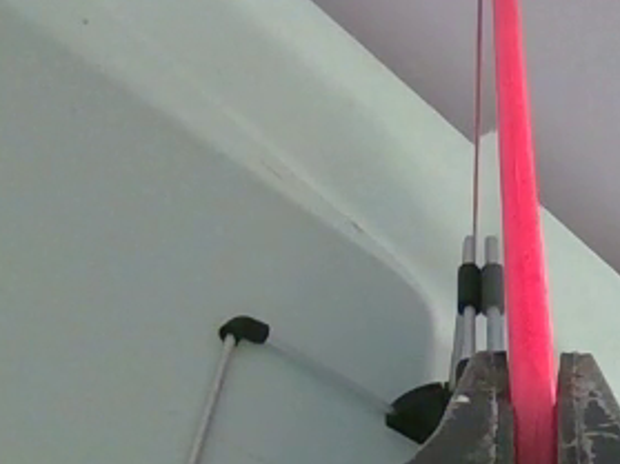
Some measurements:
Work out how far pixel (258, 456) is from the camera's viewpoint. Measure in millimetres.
~432 millimetres
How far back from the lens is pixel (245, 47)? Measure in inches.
~26.6 inches
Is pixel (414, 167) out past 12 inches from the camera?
Yes
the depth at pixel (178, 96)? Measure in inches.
~23.2 inches
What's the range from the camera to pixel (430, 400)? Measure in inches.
~19.9 inches
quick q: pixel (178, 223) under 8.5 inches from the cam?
No
